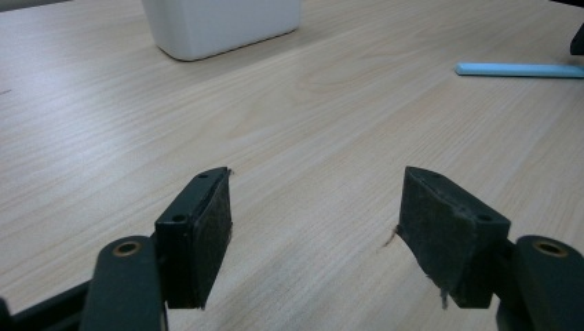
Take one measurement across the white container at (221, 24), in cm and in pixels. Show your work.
True size ~ 12.8 cm
Opposite edges: (152, 30), (291, 30)
Apparent size = 291 - 152 = 139 px
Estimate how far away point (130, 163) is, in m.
0.168
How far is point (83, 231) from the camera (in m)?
0.136
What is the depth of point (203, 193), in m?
0.082
